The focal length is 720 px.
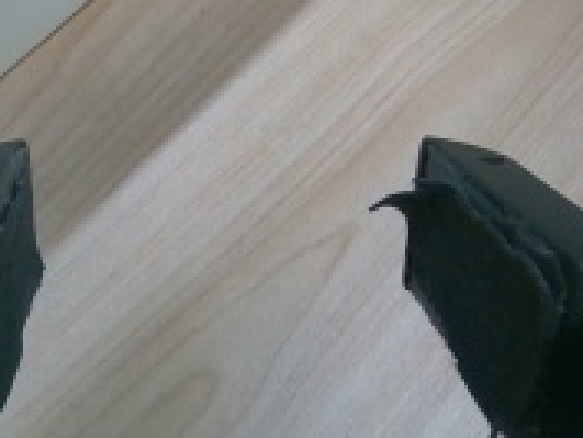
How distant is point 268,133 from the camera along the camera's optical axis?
18.6cm

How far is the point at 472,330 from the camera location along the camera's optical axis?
0.096m

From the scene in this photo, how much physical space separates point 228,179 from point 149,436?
0.212 feet

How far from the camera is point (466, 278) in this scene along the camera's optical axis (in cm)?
9.7

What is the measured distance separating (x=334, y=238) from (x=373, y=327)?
2.3 cm

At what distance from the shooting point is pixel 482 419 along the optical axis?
175 millimetres

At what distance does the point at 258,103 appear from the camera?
0.188 metres

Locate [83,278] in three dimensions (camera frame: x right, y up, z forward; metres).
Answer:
(-0.049, -0.014, 0.163)

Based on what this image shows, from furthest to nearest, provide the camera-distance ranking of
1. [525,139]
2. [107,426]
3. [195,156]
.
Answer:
[525,139] > [195,156] > [107,426]

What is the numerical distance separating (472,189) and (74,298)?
0.328 feet

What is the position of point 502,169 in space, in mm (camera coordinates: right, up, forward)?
(28, 7, 102)

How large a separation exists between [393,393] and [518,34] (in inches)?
4.31

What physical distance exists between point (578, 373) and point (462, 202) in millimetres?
25

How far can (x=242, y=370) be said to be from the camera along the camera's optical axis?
0.166 m

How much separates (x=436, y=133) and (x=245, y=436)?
0.093 metres

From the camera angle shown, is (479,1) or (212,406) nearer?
(212,406)

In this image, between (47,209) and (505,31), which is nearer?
(47,209)

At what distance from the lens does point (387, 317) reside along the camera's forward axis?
0.584ft

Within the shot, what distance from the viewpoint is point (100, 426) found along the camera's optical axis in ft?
0.506

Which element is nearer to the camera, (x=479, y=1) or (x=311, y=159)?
(x=311, y=159)

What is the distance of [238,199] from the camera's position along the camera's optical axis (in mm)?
179

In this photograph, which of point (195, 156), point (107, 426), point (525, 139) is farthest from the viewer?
point (525, 139)

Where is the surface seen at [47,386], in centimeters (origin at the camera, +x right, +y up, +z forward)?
(-5.4, -3.8, 15.4)
